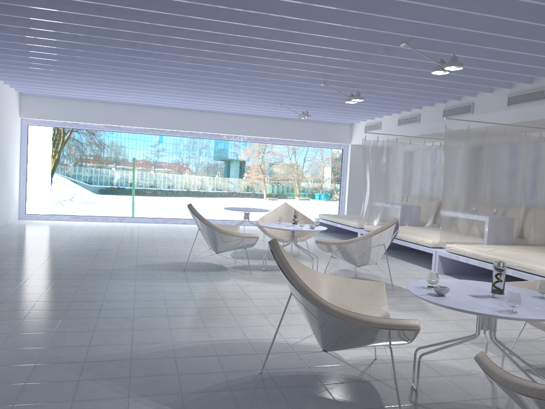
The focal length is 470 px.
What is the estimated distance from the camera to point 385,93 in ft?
24.0

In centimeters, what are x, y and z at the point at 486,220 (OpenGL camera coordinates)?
(282, -21, -622)

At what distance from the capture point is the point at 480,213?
6191mm

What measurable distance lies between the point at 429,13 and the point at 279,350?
9.71 ft

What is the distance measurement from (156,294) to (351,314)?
8.15 feet

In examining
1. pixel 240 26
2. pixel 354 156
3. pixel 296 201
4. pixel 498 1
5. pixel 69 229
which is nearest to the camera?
pixel 498 1

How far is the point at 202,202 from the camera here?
11971 millimetres

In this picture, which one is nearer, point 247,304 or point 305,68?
point 247,304

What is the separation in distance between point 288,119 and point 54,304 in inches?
301

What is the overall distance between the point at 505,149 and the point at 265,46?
3.49 meters

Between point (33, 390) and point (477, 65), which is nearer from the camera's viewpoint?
point (33, 390)

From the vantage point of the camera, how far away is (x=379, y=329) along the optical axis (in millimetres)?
2175

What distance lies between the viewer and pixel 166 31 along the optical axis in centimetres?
472

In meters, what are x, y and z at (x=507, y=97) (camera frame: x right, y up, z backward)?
(3.13, 1.42, -6.29)

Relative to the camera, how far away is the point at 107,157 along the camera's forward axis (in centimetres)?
1130

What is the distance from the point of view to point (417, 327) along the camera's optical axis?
85.6 inches

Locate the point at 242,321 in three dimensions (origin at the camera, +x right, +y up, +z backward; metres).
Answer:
(-0.23, -0.89, -3.56)

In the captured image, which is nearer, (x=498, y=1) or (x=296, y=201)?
(x=498, y=1)

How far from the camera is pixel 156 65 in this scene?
19.9ft

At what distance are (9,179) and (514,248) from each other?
8365 mm

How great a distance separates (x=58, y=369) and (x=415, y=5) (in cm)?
369

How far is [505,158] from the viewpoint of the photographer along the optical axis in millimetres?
6213

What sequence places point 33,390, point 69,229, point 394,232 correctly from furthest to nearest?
1. point 69,229
2. point 394,232
3. point 33,390
